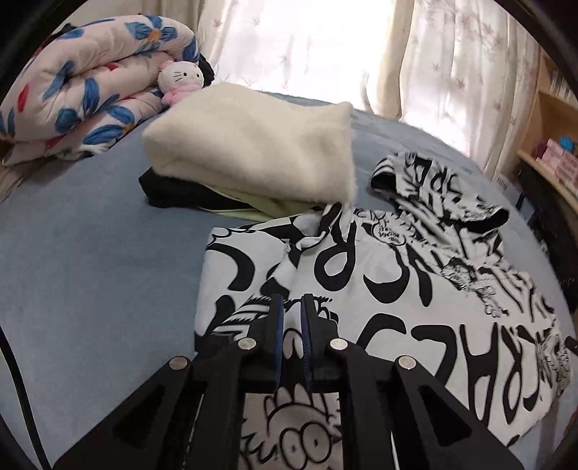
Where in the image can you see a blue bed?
(90, 253)

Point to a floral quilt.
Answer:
(83, 83)

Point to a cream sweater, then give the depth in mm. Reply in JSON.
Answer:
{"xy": [252, 144], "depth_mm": 225}

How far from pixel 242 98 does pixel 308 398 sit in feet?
1.22

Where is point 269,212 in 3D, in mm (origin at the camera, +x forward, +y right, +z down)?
(251, -21, -38)

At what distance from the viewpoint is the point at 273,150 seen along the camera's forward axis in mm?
225

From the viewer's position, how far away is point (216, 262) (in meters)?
0.18

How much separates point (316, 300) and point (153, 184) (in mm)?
241

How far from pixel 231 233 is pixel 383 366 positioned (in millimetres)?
171

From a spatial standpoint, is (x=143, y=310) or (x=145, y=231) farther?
(x=145, y=231)

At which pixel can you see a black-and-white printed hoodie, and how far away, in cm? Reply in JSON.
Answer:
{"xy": [379, 289], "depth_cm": 18.2}

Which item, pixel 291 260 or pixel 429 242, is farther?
pixel 429 242

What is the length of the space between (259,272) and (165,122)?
0.20m

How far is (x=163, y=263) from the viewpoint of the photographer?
7.60 inches

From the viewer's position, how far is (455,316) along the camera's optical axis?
0.523 feet

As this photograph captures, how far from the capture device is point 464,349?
13.4 centimetres

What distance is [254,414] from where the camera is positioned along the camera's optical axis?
0.11 metres

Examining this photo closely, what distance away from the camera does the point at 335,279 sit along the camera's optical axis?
18.6 centimetres

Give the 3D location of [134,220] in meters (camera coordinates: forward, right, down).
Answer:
(0.231, -0.193, -0.031)

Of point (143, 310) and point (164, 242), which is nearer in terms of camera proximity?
point (143, 310)

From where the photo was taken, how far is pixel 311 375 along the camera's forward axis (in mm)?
66
